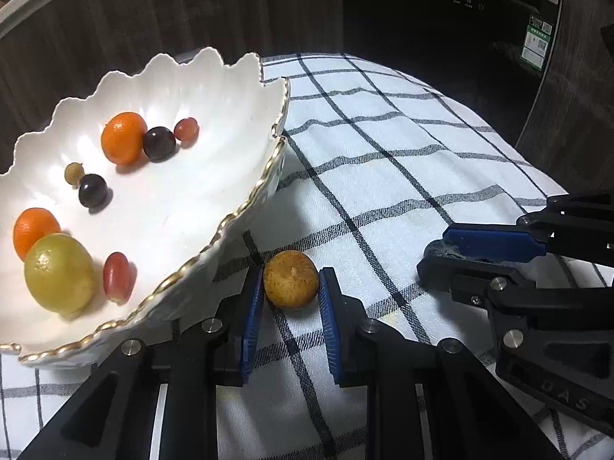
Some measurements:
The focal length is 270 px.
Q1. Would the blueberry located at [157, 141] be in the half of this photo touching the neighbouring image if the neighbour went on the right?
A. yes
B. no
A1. B

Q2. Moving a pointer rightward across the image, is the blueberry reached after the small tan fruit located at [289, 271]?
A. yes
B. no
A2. B

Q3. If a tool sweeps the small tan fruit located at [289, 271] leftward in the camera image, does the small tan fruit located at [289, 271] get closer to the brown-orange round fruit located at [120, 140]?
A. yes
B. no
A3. A

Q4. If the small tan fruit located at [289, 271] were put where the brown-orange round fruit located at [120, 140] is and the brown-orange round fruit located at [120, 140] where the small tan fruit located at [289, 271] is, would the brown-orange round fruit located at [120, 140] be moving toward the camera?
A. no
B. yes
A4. B

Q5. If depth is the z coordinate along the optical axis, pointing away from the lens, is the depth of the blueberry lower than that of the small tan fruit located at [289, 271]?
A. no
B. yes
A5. A

